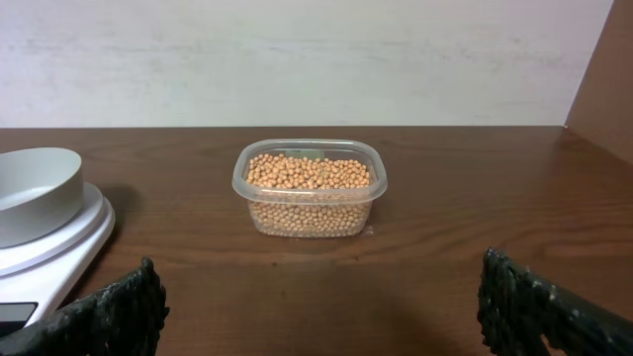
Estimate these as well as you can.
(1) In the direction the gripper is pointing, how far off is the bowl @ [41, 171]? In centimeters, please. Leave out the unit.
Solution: 22.1
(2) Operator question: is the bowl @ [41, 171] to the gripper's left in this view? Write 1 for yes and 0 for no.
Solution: 1
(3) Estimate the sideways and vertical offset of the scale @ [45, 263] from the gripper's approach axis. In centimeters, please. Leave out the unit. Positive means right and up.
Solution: (-23.4, -11.2)
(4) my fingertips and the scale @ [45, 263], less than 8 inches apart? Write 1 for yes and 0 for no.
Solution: 0
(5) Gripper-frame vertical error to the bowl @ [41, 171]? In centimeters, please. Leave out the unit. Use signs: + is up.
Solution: -5.8
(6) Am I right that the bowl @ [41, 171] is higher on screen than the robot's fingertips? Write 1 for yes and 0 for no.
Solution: 1
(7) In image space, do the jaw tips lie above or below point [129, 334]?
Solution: above
